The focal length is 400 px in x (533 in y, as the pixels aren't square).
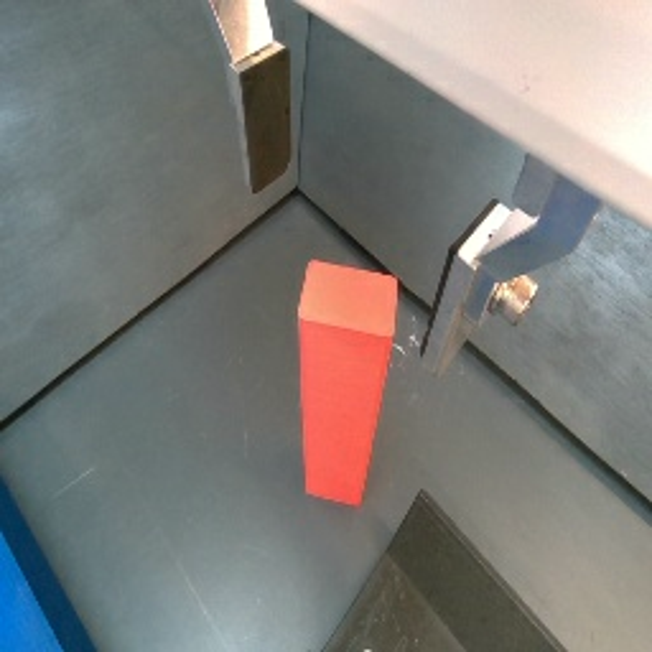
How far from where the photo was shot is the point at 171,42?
1.172ft

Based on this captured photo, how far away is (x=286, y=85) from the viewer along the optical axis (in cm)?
12.9

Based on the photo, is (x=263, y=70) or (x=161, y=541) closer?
(x=263, y=70)

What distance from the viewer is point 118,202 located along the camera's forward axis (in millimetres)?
338

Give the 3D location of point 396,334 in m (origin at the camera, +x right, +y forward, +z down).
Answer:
(0.068, 0.350, 0.004)

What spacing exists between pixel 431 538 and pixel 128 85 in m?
0.357

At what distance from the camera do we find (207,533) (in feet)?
0.889

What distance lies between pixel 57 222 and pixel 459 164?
1.093 feet

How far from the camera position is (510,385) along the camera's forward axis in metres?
0.327

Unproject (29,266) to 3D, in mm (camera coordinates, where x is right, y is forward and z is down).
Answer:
(-224, 305, -36)

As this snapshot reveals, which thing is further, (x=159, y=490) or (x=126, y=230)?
(x=126, y=230)

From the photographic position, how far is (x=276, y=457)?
29.7cm

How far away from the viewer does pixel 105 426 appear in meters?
0.307

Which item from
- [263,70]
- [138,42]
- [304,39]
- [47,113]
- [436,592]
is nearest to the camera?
[263,70]

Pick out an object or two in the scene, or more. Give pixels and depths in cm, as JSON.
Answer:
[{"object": "matte dark grey floor", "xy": [151, 485], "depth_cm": 28.6}]

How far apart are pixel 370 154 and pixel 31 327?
30.9 centimetres

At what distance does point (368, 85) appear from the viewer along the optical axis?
367 millimetres

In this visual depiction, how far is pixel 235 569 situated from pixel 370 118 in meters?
0.308
